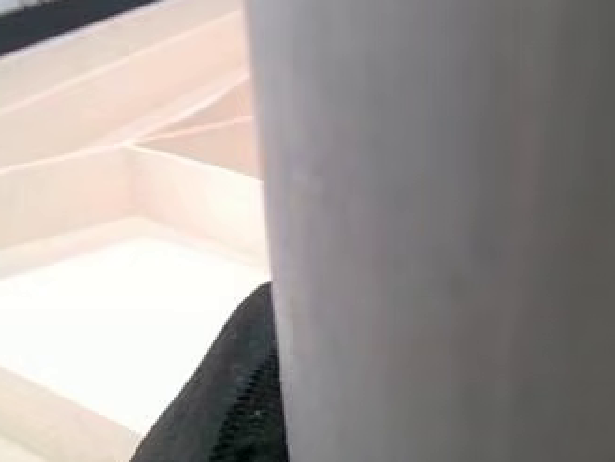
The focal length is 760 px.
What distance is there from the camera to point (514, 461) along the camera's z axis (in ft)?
0.180

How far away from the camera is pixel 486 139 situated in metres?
0.045

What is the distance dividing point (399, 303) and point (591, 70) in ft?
0.068

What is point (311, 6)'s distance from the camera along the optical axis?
0.154 ft

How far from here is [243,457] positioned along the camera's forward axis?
0.211 ft

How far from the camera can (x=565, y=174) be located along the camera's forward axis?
4.4 centimetres

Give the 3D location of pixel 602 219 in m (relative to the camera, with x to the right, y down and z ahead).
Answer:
(0.018, -0.001, 0.045)

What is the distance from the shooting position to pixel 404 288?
5.2 cm

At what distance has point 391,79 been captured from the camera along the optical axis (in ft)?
0.150

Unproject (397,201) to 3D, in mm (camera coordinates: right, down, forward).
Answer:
(6, -2, 49)

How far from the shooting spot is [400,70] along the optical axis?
0.148 feet

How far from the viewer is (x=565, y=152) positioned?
1.71 inches

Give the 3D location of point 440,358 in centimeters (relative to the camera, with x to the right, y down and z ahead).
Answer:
(0.9, 0.9, 5.3)
